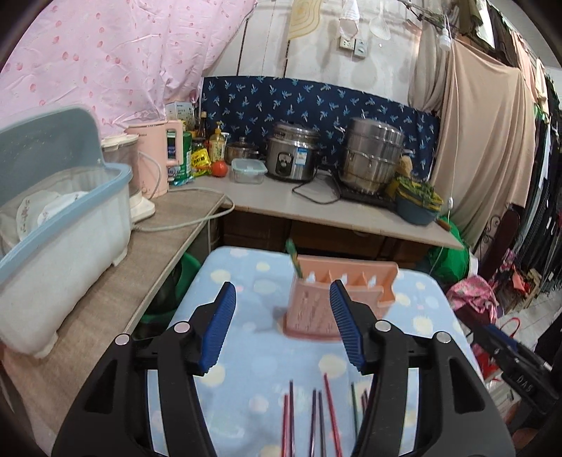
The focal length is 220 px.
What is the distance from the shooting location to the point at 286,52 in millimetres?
975

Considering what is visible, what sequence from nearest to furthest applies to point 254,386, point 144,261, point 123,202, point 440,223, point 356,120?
point 254,386, point 123,202, point 144,261, point 356,120, point 440,223

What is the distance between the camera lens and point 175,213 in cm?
55.3

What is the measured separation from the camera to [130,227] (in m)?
0.36

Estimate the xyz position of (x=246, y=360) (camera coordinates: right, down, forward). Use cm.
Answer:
(-5.9, 22.1, 30.9)

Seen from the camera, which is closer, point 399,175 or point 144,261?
point 144,261

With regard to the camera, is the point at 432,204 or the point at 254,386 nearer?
the point at 254,386

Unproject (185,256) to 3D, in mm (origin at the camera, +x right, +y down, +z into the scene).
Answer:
(-353, 105, 734)

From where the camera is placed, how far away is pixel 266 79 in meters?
0.98

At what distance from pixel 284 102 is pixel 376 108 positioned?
525mm

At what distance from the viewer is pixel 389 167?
842 mm

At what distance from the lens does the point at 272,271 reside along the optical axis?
51.7cm

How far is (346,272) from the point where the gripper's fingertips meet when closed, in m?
0.26

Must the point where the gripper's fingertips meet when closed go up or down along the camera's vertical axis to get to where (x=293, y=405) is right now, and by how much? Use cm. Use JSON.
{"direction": "down", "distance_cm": 23.3}

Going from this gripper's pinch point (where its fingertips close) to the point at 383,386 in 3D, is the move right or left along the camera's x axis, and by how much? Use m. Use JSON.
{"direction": "right", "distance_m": 0.030}

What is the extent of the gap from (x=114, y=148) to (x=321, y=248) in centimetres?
81.8

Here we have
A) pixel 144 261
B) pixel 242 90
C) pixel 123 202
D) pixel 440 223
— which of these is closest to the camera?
pixel 123 202

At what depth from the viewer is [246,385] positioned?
268 mm

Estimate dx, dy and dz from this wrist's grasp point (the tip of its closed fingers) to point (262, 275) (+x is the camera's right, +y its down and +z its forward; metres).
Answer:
(-0.045, 0.078, 0.371)

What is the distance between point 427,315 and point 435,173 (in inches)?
38.42

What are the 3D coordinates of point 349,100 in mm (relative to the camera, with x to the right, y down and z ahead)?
(373, -707, 1003)

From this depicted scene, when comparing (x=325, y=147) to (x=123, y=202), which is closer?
(x=123, y=202)

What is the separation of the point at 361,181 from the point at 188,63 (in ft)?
3.31

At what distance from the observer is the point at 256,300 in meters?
0.43

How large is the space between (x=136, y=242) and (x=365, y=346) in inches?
20.05

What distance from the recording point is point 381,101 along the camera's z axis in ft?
3.22

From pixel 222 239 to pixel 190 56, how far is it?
927mm
